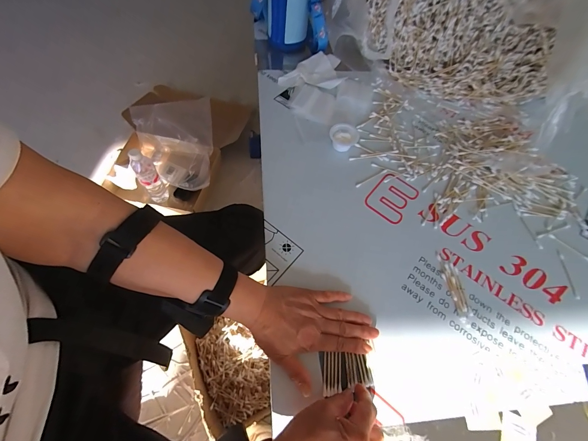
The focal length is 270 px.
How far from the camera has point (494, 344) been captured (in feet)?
1.258

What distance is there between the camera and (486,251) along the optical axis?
0.448 meters

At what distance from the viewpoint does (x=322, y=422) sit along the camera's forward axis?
10.72 inches

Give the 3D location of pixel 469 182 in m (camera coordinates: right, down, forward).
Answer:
(0.321, -0.070, 0.501)

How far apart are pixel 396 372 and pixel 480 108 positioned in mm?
566

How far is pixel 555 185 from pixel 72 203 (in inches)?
28.64

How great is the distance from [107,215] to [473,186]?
556 mm

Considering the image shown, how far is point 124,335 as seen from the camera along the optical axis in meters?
0.311

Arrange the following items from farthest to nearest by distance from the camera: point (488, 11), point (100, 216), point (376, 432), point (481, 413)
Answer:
point (488, 11) → point (481, 413) → point (376, 432) → point (100, 216)

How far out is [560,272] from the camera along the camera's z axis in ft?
1.435

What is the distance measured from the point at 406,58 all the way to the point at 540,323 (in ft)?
1.832

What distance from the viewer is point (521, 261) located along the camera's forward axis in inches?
17.38

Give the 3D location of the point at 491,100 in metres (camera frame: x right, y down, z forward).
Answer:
(0.426, -0.259, 0.591)

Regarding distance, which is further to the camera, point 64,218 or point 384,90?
point 384,90

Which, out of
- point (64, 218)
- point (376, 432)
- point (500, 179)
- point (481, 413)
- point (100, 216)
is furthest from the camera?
point (500, 179)

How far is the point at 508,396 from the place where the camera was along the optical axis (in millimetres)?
355

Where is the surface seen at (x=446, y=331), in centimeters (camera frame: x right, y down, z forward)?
(21.5, 15.6, 38.8)

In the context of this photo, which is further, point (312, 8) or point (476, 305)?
point (312, 8)

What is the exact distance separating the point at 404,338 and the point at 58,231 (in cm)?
40.8

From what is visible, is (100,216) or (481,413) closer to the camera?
(100,216)

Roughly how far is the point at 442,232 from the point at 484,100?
350 millimetres

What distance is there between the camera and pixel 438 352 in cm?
37.5

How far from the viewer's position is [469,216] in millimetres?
473
